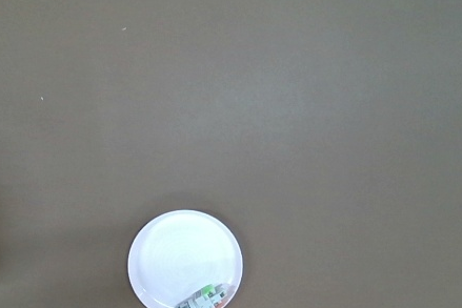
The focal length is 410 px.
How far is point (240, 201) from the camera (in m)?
0.659
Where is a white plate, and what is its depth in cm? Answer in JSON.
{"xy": [185, 250], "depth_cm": 66.3}
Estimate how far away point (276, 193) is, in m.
0.657
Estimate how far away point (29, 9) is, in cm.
62.4
